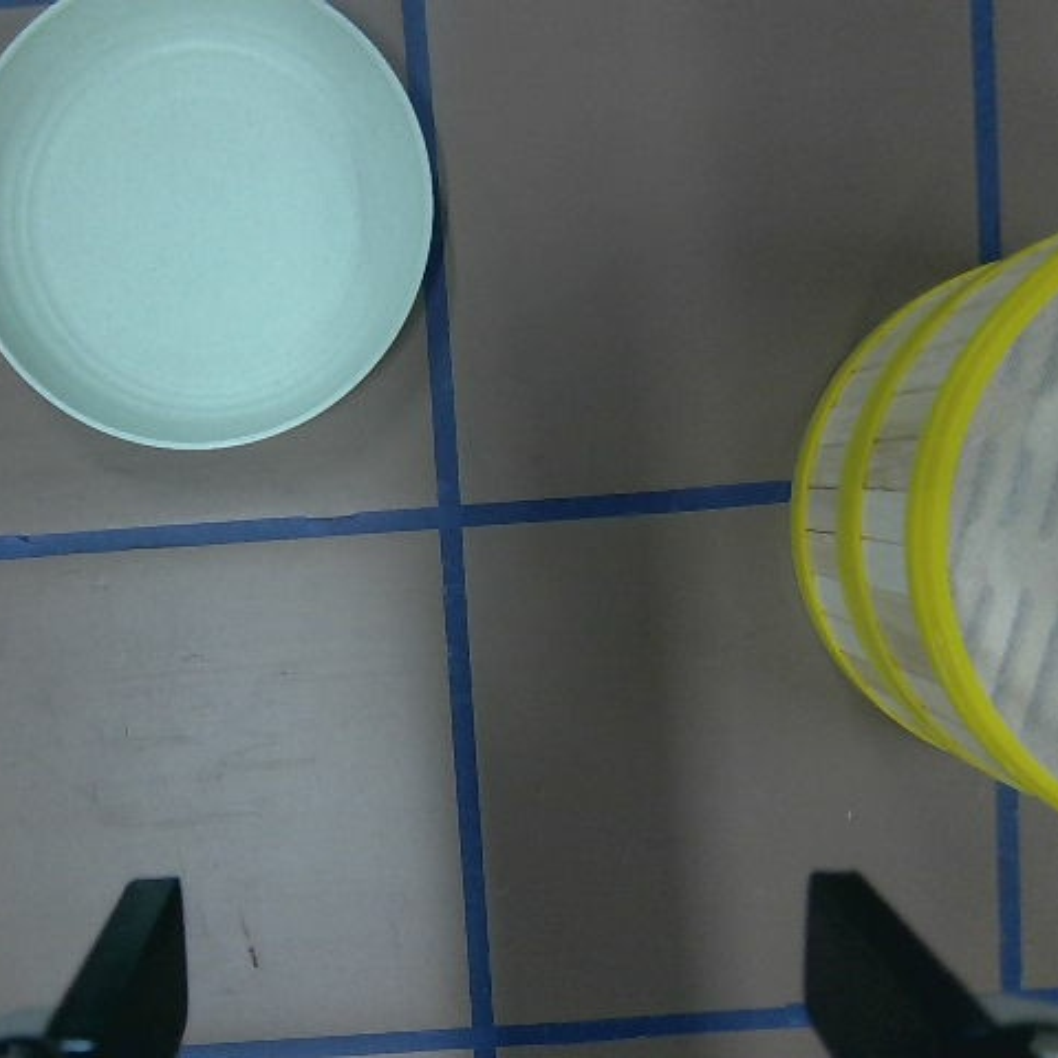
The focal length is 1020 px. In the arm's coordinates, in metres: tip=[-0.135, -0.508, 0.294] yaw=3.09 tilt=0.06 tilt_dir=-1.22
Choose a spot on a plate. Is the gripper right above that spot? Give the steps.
Plate: at (195, 186)
Spot straight below the gripper: (453, 627)
Offset right in the picture ≈ -0.111 m
Offset up in the picture ≈ 0.196 m
Picture right, in the arm's axes = (cos(yaw), sin(yaw)) = (cos(3.09), sin(3.09)) = (-0.999, 0.052)
Picture up, in the arm's axes = (-sin(yaw), cos(yaw)) = (-0.052, -0.999)
Move = offset right × picture right + offset up × picture up = -0.111 × (-0.999, 0.052) + 0.196 × (-0.052, -0.999) = (0.101, -0.202) m
Target = tip + move = (-0.135, -0.508) + (0.101, -0.202) = (-0.034, -0.710) m
Distance to move = √(0.101² + (-0.202)²) = 0.226 m
Lined up (within 0.02 m)? 0.226 ≥ 0.02, so no
